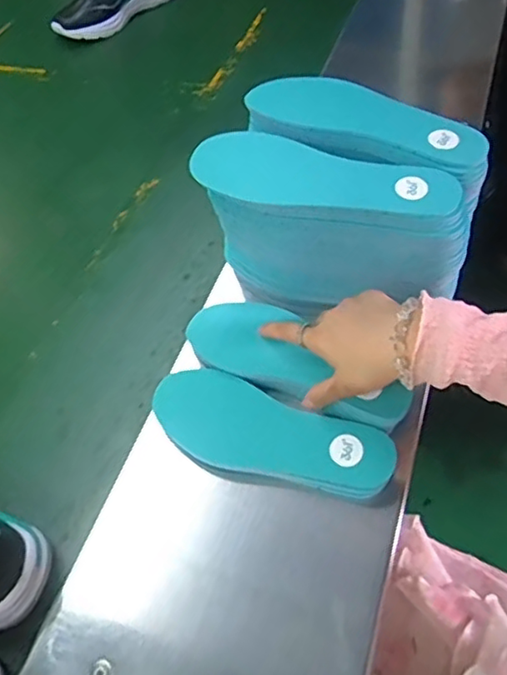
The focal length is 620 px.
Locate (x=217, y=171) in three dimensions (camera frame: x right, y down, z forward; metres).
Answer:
(-0.032, -0.150, 0.538)

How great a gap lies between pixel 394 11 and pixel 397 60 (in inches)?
5.57

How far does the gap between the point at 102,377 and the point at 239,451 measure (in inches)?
7.31

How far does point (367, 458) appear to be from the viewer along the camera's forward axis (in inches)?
20.14

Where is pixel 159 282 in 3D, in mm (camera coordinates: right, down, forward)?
(-105, -65, 698)

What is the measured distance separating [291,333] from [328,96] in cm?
23.5

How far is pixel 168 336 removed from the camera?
65.7 cm

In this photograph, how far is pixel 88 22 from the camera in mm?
979

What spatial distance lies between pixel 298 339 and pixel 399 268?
110mm

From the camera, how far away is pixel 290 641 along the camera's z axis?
1.559 ft

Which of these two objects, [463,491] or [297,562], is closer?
[297,562]

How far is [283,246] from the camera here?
567 mm

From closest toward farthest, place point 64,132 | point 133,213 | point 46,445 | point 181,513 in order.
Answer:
1. point 181,513
2. point 46,445
3. point 133,213
4. point 64,132

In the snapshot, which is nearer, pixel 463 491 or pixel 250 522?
pixel 250 522

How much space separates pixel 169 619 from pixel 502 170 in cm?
128.6

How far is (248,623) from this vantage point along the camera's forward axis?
483 mm

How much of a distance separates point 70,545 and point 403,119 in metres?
0.477

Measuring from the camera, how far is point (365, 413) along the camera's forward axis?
0.529 meters

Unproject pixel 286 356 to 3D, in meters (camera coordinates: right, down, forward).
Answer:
(0.030, 0.014, 0.562)

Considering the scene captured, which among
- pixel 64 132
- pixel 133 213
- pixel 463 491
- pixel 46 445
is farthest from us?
pixel 463 491

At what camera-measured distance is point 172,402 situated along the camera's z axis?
56.6 cm

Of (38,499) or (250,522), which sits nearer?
(250,522)

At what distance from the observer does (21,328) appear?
69.0 centimetres
